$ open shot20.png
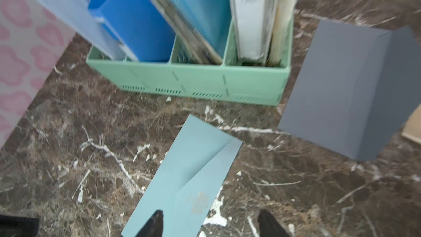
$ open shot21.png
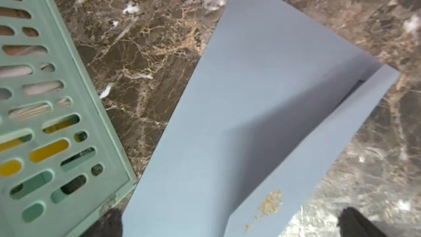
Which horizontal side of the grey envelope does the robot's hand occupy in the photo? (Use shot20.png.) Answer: Left.
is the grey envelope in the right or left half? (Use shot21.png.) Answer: Right.
